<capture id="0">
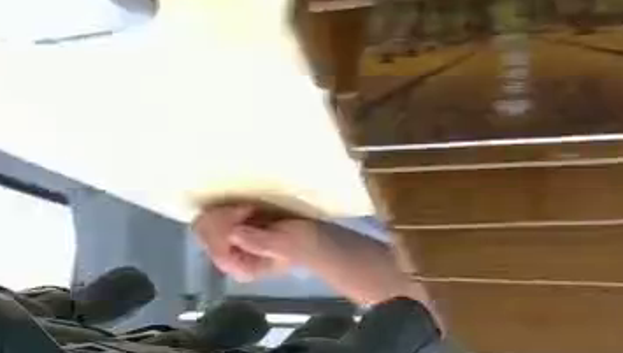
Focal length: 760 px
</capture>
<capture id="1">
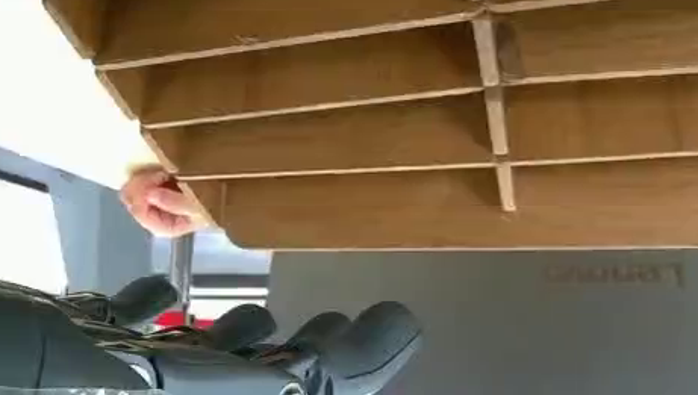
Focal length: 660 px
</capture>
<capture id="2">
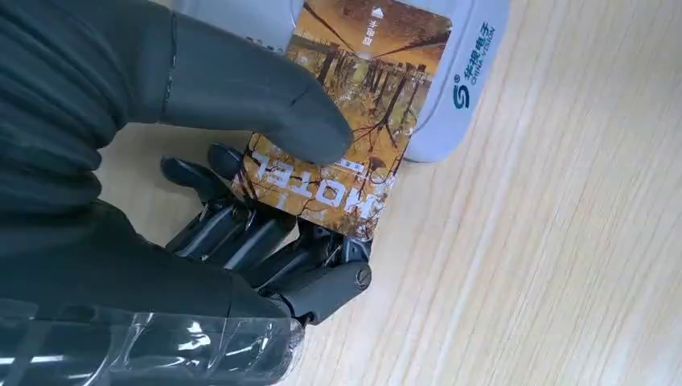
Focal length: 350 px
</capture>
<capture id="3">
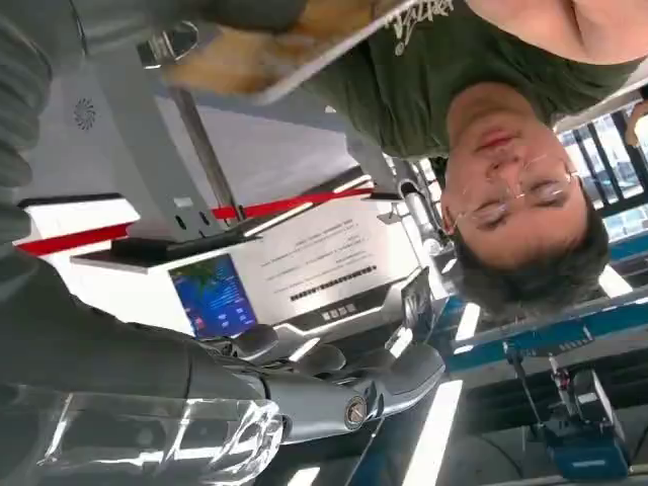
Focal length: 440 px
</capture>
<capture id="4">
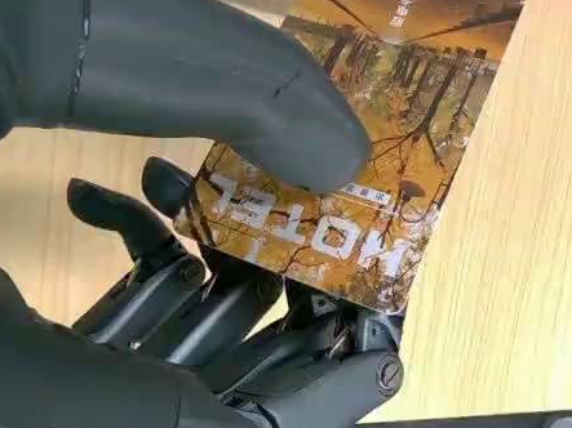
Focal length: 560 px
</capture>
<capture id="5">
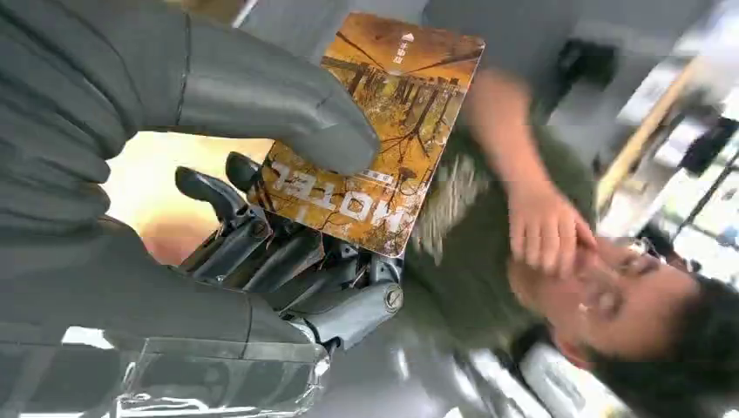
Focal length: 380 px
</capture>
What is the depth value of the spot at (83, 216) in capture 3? About 293.0 cm.
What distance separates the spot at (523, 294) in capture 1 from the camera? 32.2 cm, roughly.
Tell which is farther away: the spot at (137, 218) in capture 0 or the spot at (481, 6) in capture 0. The spot at (137, 218) in capture 0.
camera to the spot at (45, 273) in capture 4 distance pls Around 21.8 cm.
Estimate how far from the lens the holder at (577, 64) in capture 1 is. 14.9 cm, roughly.
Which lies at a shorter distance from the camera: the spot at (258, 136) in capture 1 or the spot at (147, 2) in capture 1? The spot at (147, 2) in capture 1, by the look of it.
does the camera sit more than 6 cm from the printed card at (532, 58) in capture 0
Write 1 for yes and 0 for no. 1
